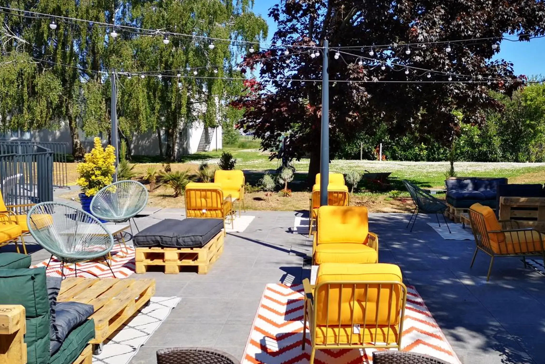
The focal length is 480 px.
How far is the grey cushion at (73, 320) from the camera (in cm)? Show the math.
Edges: (56, 339), (93, 306)
Physical size ≈ 32.5 cm
Size in the image = sqrt((93 - 56)^2 + (339 - 306)^2) = 50 px
Distance = focal length * physical size / size in the image = 480 * 32.5 / 50 = 312.0 cm
